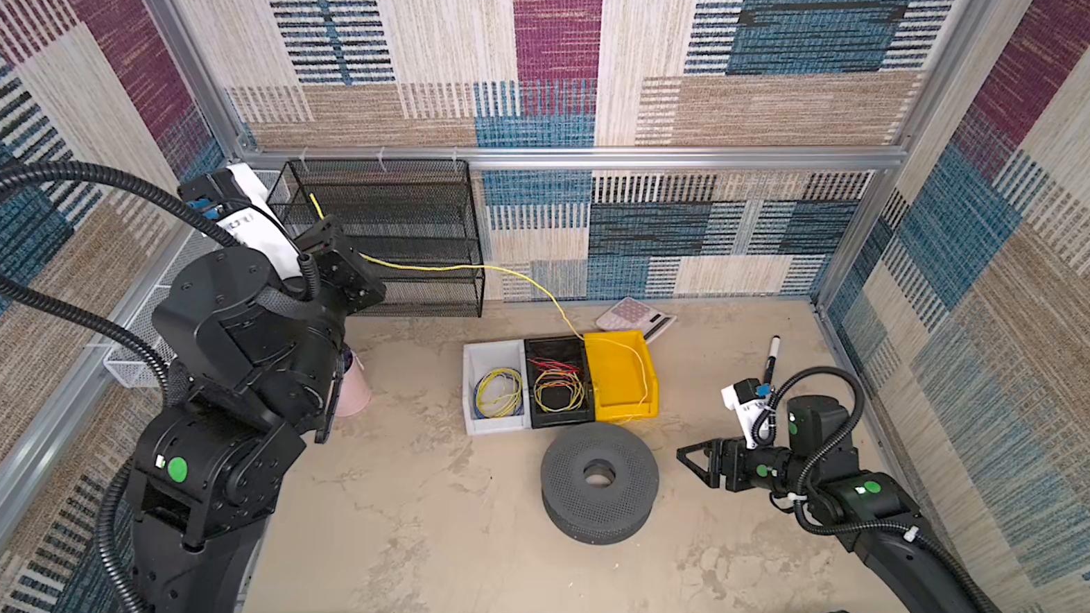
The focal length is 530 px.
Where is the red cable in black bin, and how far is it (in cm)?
(552, 365), 101.6 cm
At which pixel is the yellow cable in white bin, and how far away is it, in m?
(505, 406), 1.014 m
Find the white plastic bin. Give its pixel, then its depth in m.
(478, 358), 1.071 m
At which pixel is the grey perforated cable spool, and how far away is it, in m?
(600, 481), 0.934 m
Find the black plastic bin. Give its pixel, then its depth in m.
(557, 369), 1.011 m
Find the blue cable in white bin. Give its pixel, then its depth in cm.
(516, 375), 103.1 cm
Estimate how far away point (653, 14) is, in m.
0.806
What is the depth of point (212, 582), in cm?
34.3
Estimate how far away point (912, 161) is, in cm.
97.9
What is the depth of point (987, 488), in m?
0.813
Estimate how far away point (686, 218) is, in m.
1.119
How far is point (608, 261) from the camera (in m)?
1.206
